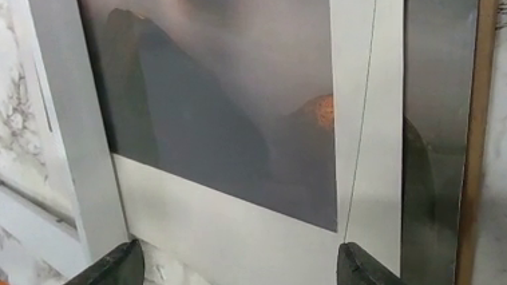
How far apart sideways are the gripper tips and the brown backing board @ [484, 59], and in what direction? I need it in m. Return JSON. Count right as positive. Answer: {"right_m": 0.063}
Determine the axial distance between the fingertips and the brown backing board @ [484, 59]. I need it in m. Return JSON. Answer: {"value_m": 0.026}
